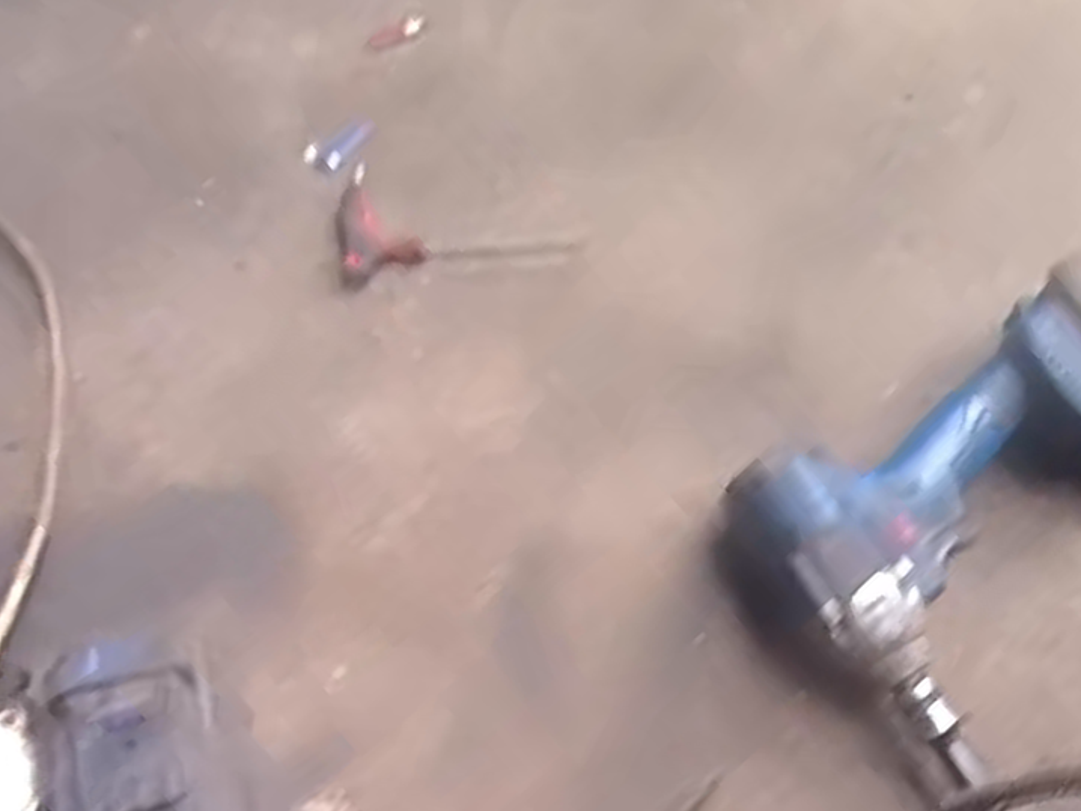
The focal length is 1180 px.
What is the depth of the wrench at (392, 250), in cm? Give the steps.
Edges: (352, 169), (577, 251)
Physical size parallel to the image plane ≈ 13.4 cm
Size in pixels = sqrt((577 - 352)^2 + (251 - 169)^2) = 239 px
Depth = focal length * physical size / size in pixels = 1180 * 13.4 / 239 = 66.2 cm
